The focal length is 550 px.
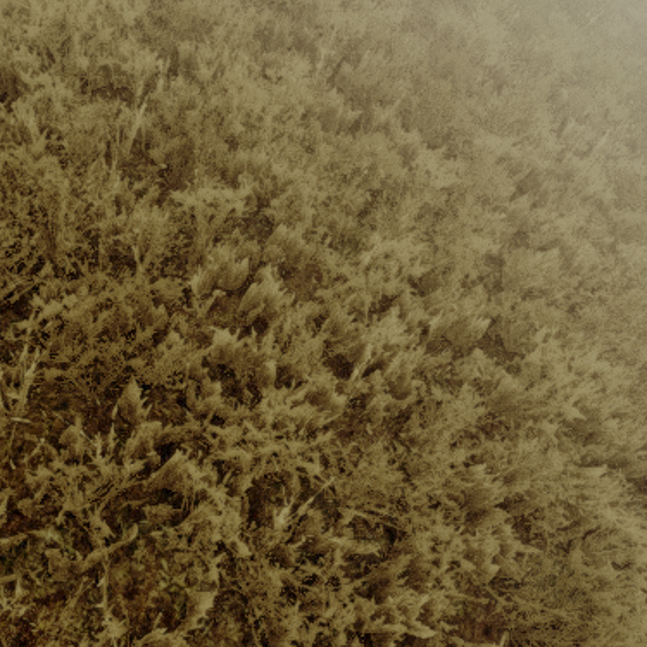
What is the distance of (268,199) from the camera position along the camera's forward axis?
14.5 ft

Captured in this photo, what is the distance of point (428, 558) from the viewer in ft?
10.2

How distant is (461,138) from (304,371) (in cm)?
341

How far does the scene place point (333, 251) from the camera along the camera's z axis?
4262mm

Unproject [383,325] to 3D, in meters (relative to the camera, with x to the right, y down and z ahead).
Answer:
(0.39, 0.01, 3.91)

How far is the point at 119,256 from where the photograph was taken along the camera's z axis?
362 centimetres

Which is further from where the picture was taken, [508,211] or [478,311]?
[508,211]

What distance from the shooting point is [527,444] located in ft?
11.6

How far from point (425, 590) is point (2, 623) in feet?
6.86

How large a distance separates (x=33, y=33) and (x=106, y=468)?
3.20m

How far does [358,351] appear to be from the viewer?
384cm

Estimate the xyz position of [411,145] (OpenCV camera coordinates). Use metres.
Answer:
(0.80, -1.69, 5.41)

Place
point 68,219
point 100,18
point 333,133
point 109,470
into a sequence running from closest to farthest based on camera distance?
point 109,470
point 68,219
point 100,18
point 333,133

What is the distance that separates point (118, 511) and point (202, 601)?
2.08 ft

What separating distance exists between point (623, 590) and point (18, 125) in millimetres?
4532

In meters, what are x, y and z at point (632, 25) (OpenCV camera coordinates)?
(5.11, -5.05, 10.12)

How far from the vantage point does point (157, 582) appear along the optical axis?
8.77 feet

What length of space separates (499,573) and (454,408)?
0.98 m

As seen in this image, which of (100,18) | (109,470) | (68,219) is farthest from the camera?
(100,18)

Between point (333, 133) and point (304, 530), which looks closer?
point (304, 530)

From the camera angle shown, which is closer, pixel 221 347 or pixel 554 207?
pixel 221 347

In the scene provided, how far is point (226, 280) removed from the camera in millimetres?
3758

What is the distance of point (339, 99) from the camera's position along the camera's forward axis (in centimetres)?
514
